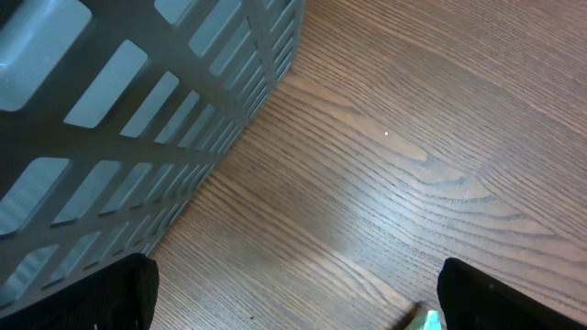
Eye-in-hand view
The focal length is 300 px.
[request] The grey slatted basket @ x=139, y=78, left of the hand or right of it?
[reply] left
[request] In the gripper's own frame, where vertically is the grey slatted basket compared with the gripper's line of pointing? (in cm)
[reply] up 5.4 centimeters
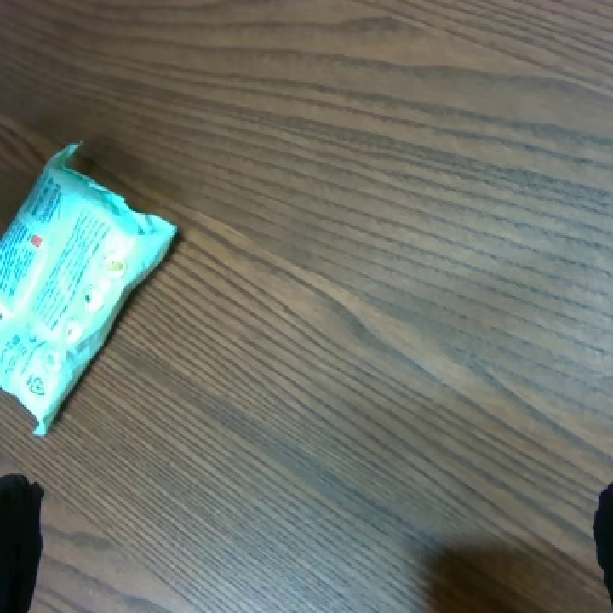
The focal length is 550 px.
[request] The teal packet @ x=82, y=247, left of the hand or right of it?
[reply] left
